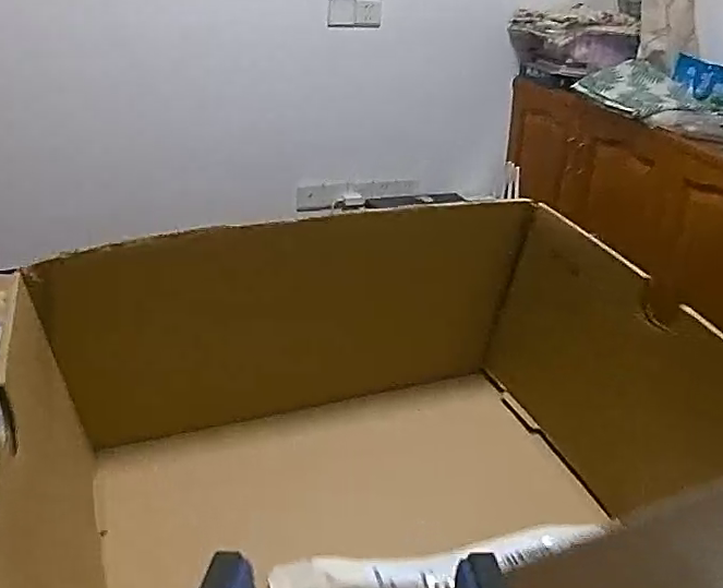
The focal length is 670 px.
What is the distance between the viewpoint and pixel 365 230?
37.5 centimetres

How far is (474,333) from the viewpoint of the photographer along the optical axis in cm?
43.4

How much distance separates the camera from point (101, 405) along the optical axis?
0.35m

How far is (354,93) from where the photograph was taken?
2.07 metres

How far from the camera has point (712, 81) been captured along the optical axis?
1.73m

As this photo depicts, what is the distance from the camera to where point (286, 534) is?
0.32 meters

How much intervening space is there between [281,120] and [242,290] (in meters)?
1.77

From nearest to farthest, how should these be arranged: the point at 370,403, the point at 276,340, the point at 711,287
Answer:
1. the point at 276,340
2. the point at 370,403
3. the point at 711,287

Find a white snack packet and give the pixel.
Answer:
[419,575]

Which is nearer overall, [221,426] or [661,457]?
[661,457]

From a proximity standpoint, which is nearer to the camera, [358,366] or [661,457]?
[661,457]

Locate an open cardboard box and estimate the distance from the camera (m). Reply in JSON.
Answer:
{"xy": [679, 548], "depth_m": 0.204}

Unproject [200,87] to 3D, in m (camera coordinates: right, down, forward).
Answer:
(-0.470, -0.622, 1.890)

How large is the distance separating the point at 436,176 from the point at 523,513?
2.05 m

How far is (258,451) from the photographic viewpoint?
0.38 meters

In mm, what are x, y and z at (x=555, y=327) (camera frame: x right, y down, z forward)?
(116, 18, 391)

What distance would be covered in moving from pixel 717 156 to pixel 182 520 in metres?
1.54

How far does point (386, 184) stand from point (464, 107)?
0.38m

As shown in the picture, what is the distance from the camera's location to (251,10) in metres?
1.84
